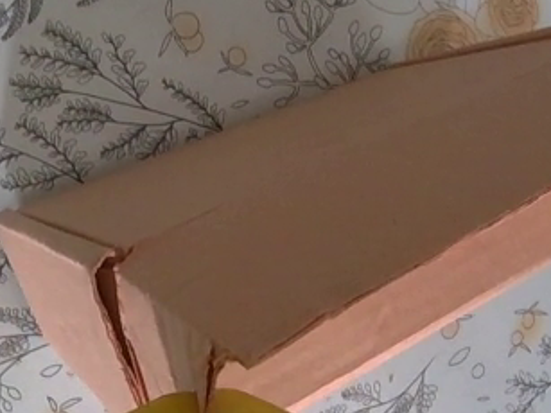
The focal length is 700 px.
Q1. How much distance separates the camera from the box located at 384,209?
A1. Looks like 5.1 inches.

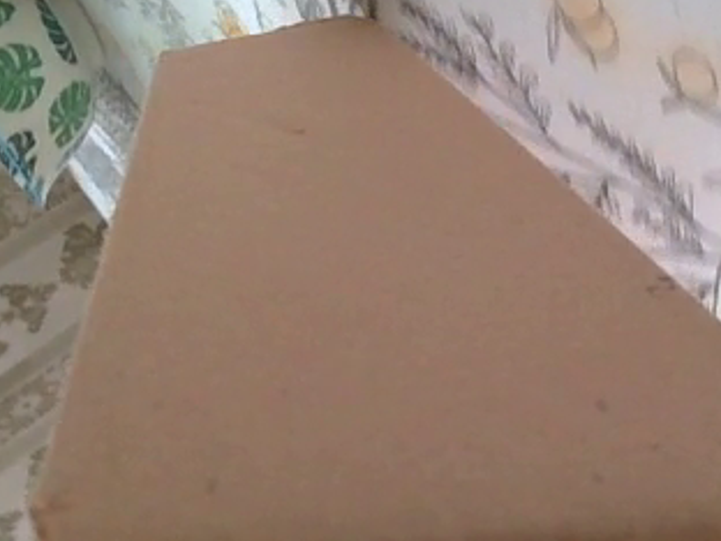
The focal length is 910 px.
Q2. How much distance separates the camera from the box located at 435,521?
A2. Looks like 1.9 inches.

